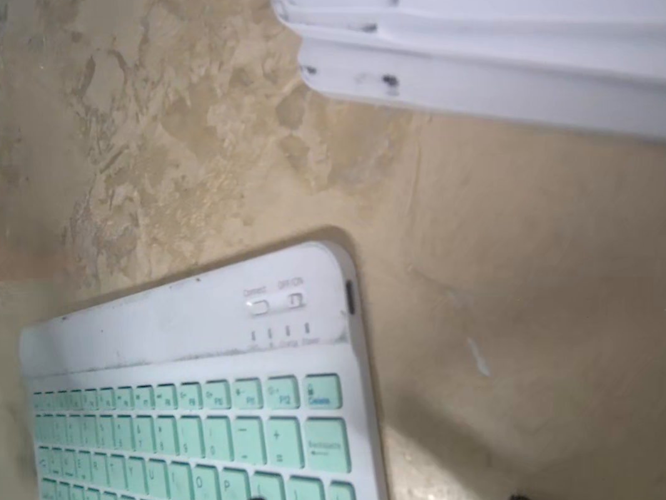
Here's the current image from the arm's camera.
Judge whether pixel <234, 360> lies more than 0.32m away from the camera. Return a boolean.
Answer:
false
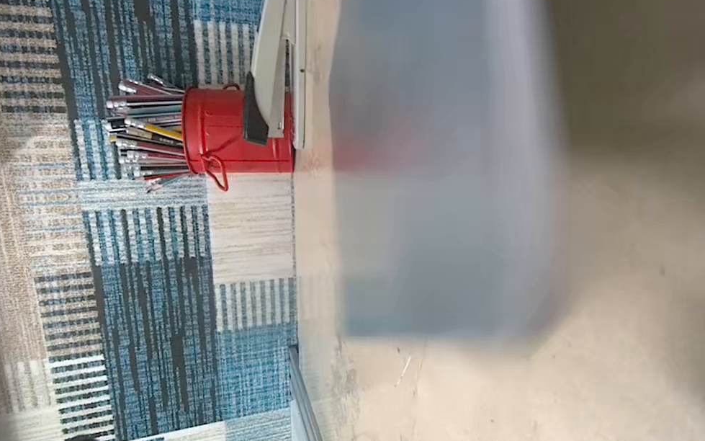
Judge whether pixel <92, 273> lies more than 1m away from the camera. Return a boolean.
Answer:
false
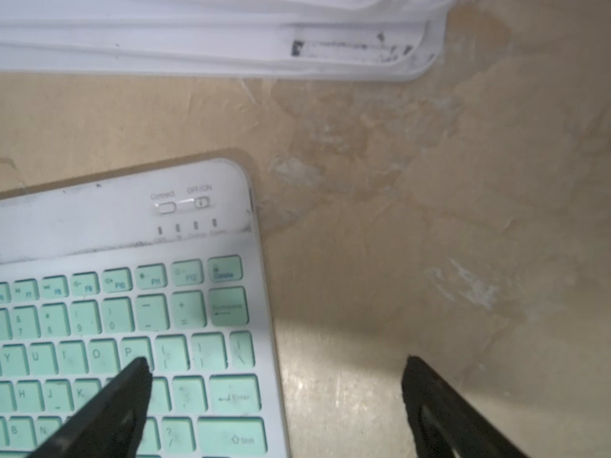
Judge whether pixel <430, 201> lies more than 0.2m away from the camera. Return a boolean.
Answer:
false
